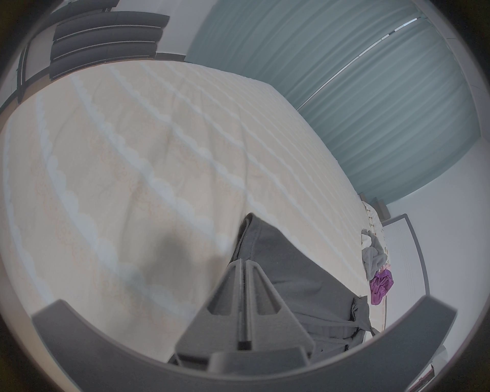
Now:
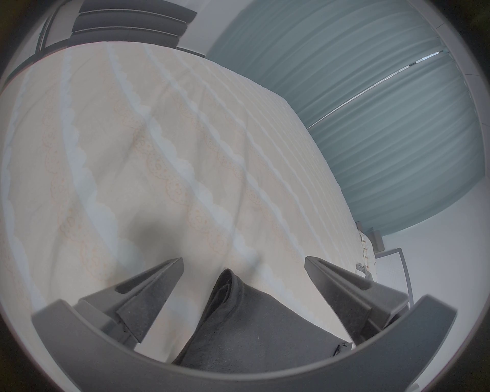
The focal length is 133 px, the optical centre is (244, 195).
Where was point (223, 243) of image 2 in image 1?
[239, 197]
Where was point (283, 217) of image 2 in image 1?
[280, 182]
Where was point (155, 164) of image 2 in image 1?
[186, 152]
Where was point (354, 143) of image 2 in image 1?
[345, 116]
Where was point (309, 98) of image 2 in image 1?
[294, 79]
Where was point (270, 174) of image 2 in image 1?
[265, 152]
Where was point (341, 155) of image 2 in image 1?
[334, 130]
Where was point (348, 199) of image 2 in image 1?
[348, 172]
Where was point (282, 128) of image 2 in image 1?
[271, 113]
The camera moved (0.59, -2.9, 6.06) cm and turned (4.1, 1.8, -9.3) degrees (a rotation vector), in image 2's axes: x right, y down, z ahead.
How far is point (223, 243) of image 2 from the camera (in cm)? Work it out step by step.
Match in image 1: (239, 197)
Lens distortion: small
With the camera's turn undone = (239, 197) rotated by (-4.1, -1.8, 9.3) degrees = (234, 205)
Shift in y = 205 - 243 = -38 px
Pixels from centre = 205 - 195 = 10 px
Depth = (focal length * move down - pixels from centre * move ahead) / shift = (133 * (-2.9) - 10 * 6.06) / (-38) = (-385.7 - 60.6) / (-38) = -446.3 / (-38) = 11.7 cm
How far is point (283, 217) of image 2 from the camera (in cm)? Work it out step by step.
Match in image 1: (280, 182)
Lens distortion: small
With the camera's turn undone = (280, 182) rotated by (-4.1, -1.8, 9.3) degrees = (276, 197)
Shift in y = 197 - 217 = -20 px
Pixels from centre = 197 - 195 = 2 px
Depth = (focal length * move down - pixels from centre * move ahead) / shift = (133 * (-2.9) - 2 * 6.06) / (-20) = (-385.7 - 12.12) / (-20) = -397.82 / (-20) = 19.9 cm
